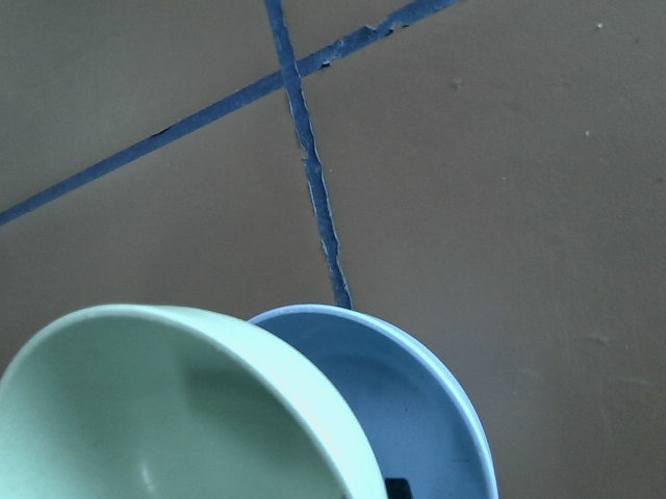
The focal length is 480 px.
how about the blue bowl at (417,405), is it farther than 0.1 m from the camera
yep
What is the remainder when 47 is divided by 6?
The remainder is 5.
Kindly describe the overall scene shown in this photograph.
The photograph shows a brown surface crossed by blue lines with uneven edges. In the lower part of the view, a pale green round container overlaps a blue one, and both are cut off by the bottom edge. A small dark object is partly visible at the bottom edge, near the blue container.
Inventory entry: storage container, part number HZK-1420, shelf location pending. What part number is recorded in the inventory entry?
The recorded part number is HZK-1420.
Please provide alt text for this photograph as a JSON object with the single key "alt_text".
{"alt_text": "A pale green round container partly covering a blue one on a brown surface with crossing blue lines"}
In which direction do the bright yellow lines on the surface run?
The lines on the surface are blue rather than bright yellow, and they cross each other.
